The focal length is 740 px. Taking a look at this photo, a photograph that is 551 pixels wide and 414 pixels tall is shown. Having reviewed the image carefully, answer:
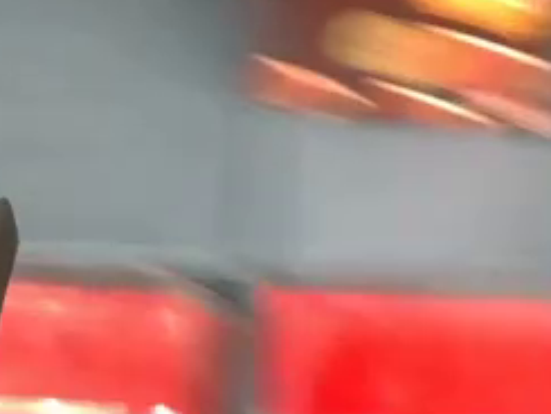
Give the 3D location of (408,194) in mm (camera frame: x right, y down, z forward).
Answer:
(34, -3, 192)

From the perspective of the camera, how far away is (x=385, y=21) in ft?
0.682

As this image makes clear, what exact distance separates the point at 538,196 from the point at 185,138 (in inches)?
3.73

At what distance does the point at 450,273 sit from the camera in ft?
0.585

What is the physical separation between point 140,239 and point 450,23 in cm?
10.3

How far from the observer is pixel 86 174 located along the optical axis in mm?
196

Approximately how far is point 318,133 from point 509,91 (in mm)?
56

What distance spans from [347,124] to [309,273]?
5.0cm

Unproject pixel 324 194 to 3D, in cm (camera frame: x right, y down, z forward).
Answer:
(1.3, -0.3, 19.2)

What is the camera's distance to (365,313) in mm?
182

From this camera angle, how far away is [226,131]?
205mm

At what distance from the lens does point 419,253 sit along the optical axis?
0.594 ft

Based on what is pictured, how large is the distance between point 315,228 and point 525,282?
5.2 centimetres

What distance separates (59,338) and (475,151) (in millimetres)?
121

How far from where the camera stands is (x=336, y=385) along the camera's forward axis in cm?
18.9

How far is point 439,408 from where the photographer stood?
18.9cm

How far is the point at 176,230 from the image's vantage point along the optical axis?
0.185 m

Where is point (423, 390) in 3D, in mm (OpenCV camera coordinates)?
(38, 47, 188)
